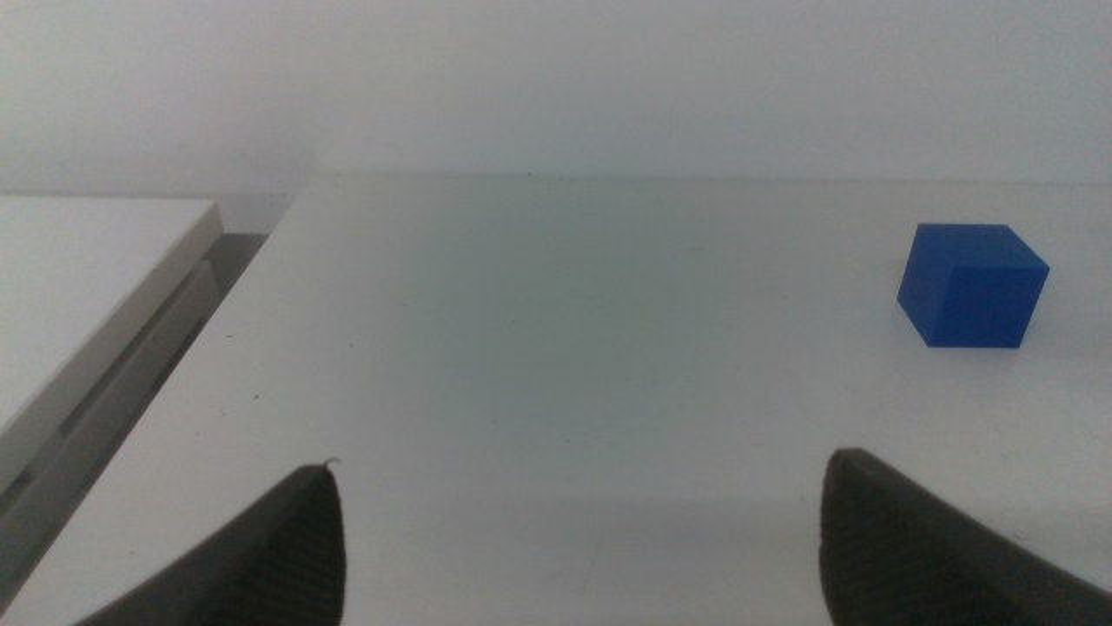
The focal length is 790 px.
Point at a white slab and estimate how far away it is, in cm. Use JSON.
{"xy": [87, 298], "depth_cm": 45.6}
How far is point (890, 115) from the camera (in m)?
0.589
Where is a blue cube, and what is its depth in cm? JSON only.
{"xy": [970, 286], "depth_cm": 40.6}
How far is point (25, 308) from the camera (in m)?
0.447
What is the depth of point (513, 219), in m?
0.556
